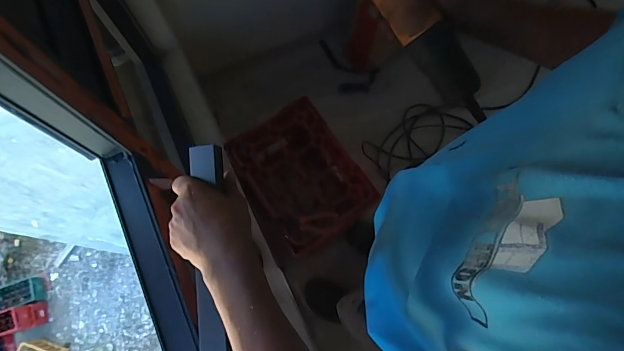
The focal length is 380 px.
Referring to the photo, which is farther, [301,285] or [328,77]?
[328,77]

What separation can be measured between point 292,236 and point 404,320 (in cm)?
66.7

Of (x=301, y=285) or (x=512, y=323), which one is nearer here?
(x=512, y=323)

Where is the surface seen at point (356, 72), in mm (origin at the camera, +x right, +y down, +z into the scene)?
(188, -437, 1612)

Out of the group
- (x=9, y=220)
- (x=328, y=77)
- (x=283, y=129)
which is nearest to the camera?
(x=283, y=129)

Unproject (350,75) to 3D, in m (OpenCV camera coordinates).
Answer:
(0.163, -0.425, 1.612)

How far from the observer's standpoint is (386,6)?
485 mm

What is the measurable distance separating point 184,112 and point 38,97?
1050 millimetres

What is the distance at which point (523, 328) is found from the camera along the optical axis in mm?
181

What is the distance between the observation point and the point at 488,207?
27.4cm

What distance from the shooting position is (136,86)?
4.309ft

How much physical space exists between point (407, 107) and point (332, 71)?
367mm

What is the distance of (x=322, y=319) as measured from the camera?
139.9cm

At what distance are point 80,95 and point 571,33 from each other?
0.58 m

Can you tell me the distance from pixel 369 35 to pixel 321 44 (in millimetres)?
207

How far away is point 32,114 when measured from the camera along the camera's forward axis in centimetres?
39.1

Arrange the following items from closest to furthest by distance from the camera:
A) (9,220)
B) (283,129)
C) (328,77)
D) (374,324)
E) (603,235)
(603,235) < (374,324) < (283,129) < (328,77) < (9,220)

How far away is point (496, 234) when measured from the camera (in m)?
0.24

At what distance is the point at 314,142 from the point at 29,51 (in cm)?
86.7

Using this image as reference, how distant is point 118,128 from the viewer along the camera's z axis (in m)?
0.48

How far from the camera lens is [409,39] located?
48.9cm

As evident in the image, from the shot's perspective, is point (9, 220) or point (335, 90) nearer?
point (335, 90)

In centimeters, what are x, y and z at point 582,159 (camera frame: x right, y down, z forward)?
(14.7, -0.9, 21.0)
